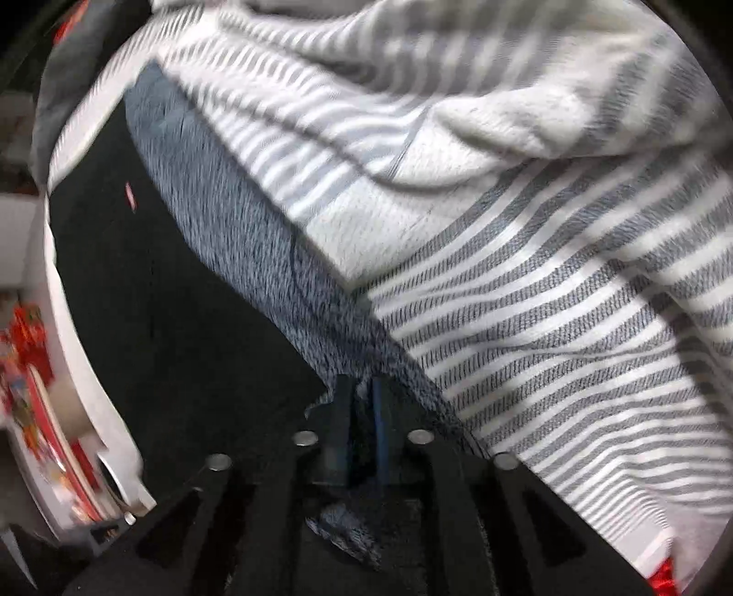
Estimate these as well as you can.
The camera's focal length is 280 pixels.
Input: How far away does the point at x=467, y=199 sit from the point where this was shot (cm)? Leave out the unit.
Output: 12.5
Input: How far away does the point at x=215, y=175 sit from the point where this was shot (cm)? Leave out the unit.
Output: 11.1
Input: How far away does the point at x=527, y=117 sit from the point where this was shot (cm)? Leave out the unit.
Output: 6.9
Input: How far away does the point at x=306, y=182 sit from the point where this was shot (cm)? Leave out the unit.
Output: 14.0
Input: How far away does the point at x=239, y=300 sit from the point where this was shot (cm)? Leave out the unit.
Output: 12.0
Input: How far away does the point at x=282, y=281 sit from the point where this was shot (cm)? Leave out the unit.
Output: 11.3
